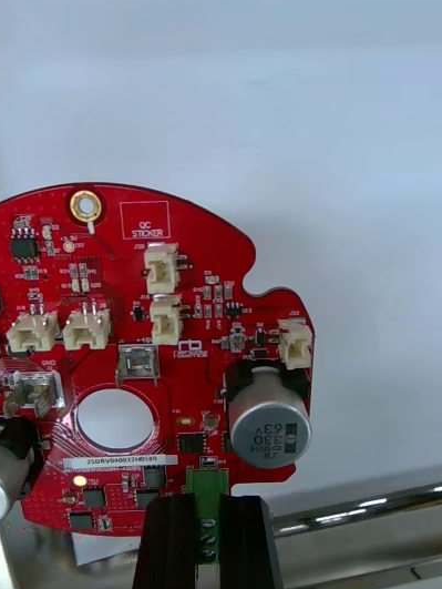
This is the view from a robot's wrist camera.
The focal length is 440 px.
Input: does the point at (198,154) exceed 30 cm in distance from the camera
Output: Nope.
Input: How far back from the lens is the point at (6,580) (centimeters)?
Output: 14.8 cm from the camera.
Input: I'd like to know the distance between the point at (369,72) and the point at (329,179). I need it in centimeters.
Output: About 3.7 cm.
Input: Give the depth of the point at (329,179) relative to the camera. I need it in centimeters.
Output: It's 15.6 cm away.
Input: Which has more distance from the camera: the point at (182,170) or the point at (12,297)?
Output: It's the point at (182,170).
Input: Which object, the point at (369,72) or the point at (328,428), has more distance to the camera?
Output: The point at (328,428) is farther.
